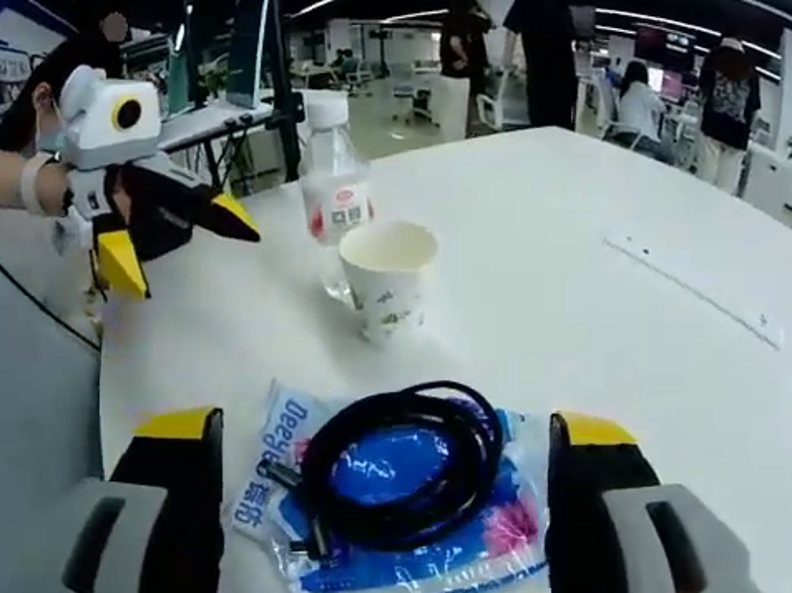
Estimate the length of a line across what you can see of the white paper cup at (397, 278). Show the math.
Real span ≈ 8.7 cm
Edge pixels: (377, 221), (415, 325)
Span in pixels = √((415 − 377)² + (325 − 221)²) = 111 px
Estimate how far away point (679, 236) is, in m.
0.39
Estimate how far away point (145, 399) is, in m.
0.23
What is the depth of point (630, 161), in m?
0.68
